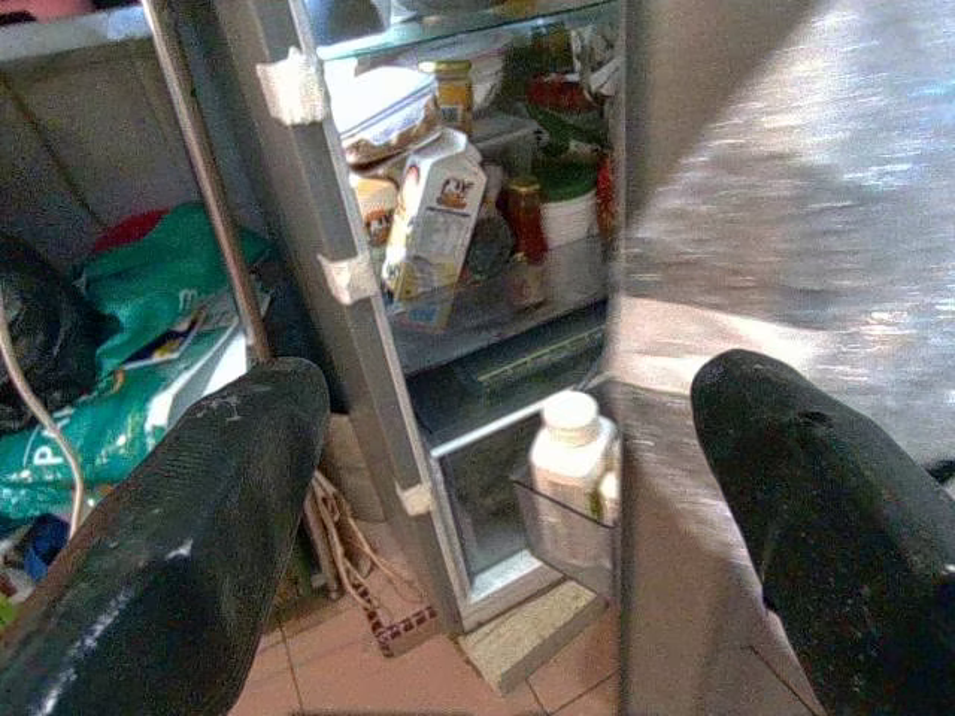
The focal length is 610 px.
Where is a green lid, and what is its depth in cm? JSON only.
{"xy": [564, 182], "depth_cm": 71.8}
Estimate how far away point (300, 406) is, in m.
0.088
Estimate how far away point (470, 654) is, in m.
0.812
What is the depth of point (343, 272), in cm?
47.2
